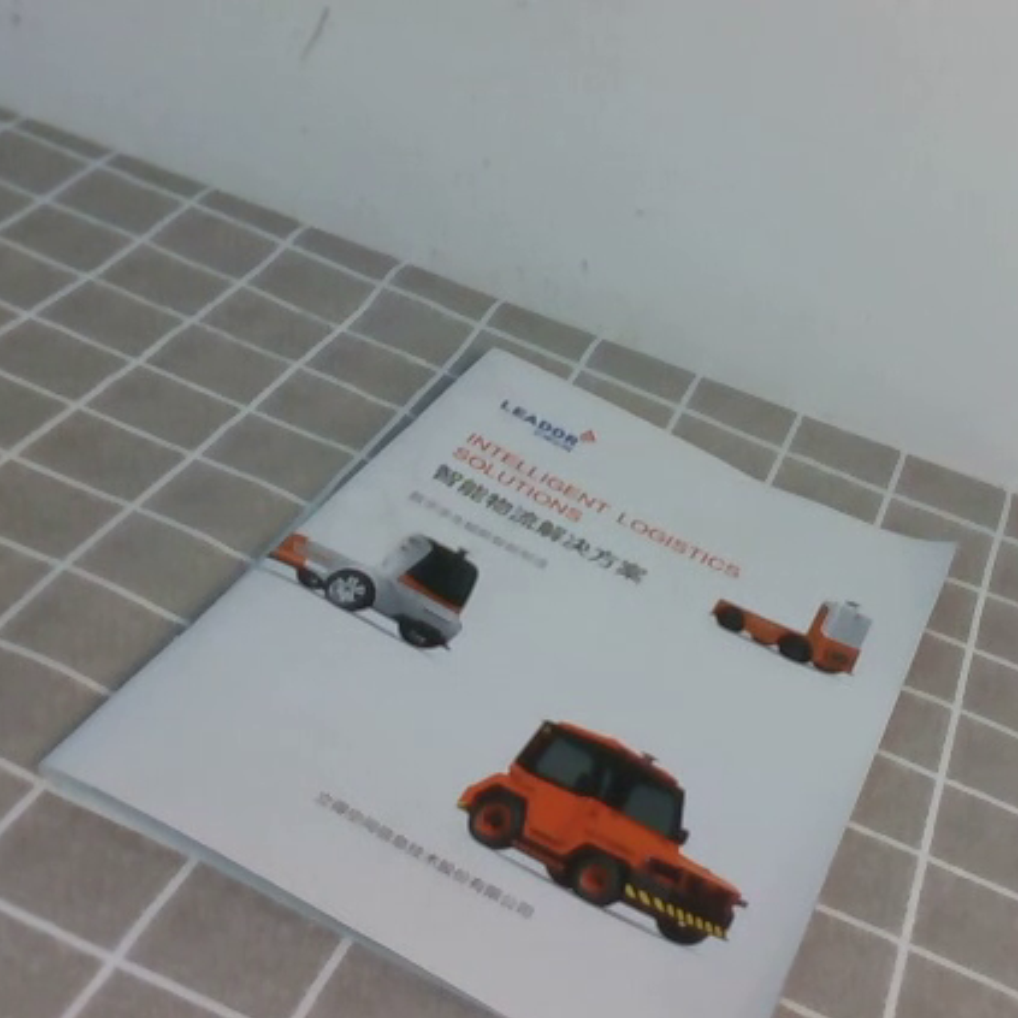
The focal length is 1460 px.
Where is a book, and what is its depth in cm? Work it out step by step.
Location: (523, 706)
Edge pixels: (272, 546), (839, 842)
Span in pixels = sqrt((839 - 272)^2 + (842 - 546)^2) = 640 px
Actual span ≈ 21.9 cm
Distance from the camera = focal length * actual span / span in pixels = 1460 * 21.9 / 640 = 50.0 cm
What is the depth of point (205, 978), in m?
0.383
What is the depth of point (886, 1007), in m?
0.430
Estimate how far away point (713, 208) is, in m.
0.627
